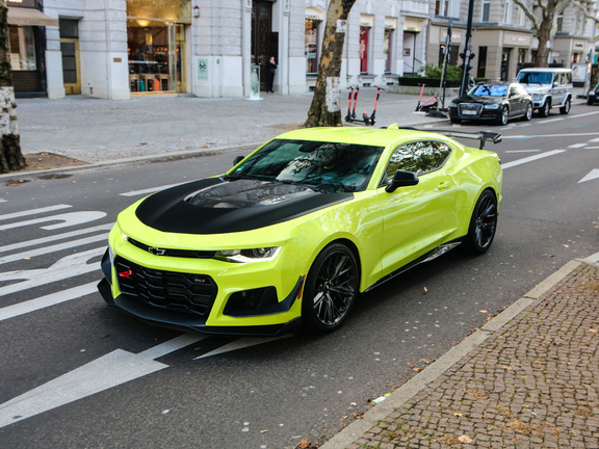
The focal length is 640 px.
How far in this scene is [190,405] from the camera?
4010 mm

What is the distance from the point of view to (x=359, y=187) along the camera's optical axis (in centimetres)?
554

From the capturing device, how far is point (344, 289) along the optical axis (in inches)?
201

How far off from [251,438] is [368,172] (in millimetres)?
2803

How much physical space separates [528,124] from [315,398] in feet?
75.1

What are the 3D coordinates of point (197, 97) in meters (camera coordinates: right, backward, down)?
(-4.82, -30.22, -6.00)

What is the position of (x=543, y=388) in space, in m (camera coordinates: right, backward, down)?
(1.52, -4.00, 1.02)

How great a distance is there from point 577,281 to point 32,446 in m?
5.01

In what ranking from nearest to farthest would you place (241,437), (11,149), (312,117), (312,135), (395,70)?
(241,437) → (312,135) → (11,149) → (312,117) → (395,70)

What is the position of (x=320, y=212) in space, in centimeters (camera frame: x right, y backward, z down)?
(16, -496, -9)

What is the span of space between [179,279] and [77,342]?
3.54ft

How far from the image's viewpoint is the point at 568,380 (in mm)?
4100

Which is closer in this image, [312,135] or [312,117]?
[312,135]

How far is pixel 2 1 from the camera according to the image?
38.4 ft

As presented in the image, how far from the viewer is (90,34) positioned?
87.0ft

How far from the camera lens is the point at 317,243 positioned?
15.5 ft

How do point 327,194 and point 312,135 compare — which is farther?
point 312,135

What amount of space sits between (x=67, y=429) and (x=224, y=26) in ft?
92.0

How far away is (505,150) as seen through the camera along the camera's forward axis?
1676 centimetres

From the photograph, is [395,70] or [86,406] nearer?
[86,406]

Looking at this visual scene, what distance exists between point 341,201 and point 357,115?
19960mm

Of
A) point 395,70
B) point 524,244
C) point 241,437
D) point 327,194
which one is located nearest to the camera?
point 241,437

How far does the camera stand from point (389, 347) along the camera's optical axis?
16.1 ft
